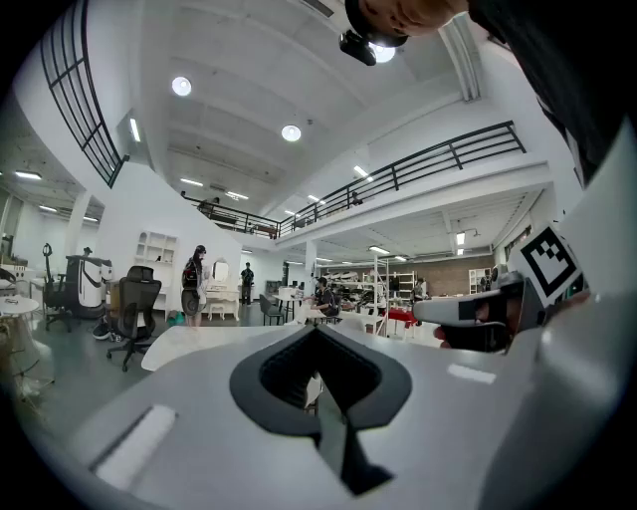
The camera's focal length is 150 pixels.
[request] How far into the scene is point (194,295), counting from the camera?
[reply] about 7.0 ft
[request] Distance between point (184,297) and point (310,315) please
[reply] about 7.8 ft
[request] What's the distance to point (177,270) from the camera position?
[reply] about 9.0 ft
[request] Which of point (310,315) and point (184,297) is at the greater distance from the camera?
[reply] point (310,315)
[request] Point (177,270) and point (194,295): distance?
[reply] about 4.2 ft
